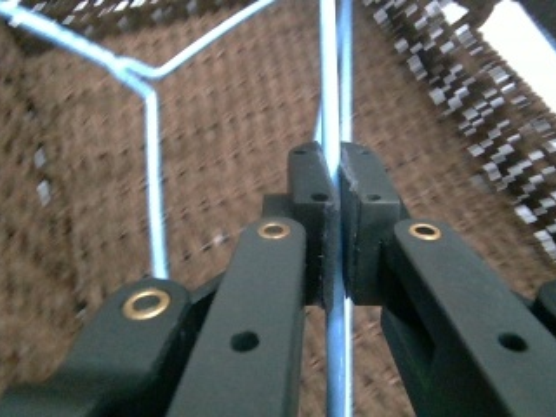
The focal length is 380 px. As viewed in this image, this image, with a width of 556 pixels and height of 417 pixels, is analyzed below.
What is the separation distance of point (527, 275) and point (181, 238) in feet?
0.65

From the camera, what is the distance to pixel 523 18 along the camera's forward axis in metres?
0.19

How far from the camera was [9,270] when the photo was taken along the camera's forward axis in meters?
0.14

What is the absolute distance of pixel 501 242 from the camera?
21.8 centimetres

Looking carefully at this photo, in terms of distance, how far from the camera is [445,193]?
0.754 feet

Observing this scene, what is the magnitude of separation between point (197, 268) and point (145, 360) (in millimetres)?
148

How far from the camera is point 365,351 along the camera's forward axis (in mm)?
187

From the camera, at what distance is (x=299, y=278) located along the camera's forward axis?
66 mm

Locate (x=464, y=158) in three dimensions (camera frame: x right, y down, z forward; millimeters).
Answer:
(124, -33, 242)

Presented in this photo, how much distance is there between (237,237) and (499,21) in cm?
18.8

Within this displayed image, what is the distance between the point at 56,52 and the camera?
9.96 inches

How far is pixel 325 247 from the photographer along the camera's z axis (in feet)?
0.29

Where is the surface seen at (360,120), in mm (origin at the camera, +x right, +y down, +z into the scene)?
(55, -59, 249)

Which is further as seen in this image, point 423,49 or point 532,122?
point 423,49

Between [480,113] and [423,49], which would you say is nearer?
[480,113]

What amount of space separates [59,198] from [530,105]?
0.26 m

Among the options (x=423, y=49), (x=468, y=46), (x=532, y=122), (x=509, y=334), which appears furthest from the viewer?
(x=423, y=49)
